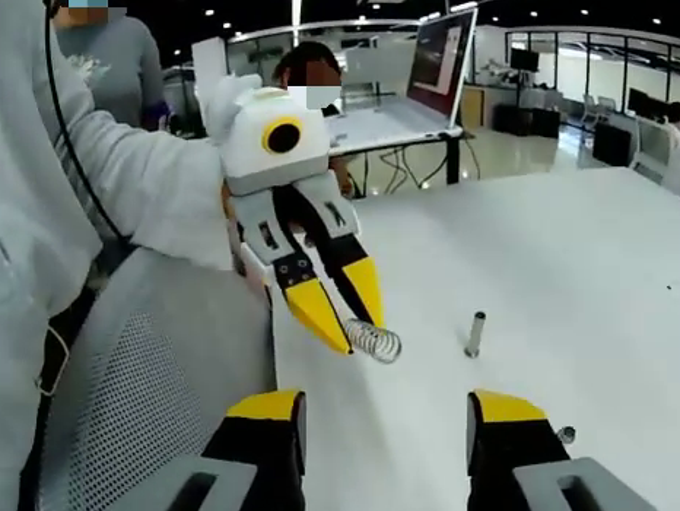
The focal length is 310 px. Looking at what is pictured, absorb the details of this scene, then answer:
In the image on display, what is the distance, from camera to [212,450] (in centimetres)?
6.8

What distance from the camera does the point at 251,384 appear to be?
0.967 ft

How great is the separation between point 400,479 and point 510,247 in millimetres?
385

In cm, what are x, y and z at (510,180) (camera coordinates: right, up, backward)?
(42.2, 19.3, -67.8)

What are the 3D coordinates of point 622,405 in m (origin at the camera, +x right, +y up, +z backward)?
(0.279, -0.152, -0.184)

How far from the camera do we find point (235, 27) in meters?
4.295

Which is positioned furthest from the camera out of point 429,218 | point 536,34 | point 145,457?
point 536,34

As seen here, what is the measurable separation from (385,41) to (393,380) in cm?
575.2

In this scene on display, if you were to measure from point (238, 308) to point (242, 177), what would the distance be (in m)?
0.196

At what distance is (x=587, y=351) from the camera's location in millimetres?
252

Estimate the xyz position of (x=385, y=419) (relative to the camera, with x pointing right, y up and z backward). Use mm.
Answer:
(38, -148, -249)

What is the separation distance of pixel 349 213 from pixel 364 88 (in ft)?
17.314

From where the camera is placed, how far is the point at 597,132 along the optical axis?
319.3 cm

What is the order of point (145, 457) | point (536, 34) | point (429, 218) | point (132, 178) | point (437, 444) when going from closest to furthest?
point (145, 457) → point (437, 444) → point (132, 178) → point (429, 218) → point (536, 34)

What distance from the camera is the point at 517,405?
82mm

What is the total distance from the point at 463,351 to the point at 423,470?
0.138 meters

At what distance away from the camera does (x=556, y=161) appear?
311.0 centimetres

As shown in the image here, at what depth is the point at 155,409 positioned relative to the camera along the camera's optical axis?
184 millimetres

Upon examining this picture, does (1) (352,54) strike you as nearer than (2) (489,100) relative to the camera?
No

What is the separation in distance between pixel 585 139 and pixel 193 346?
581.6cm

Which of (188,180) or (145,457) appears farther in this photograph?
(188,180)

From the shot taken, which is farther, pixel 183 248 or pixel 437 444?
pixel 183 248

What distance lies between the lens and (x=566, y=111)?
3993 millimetres
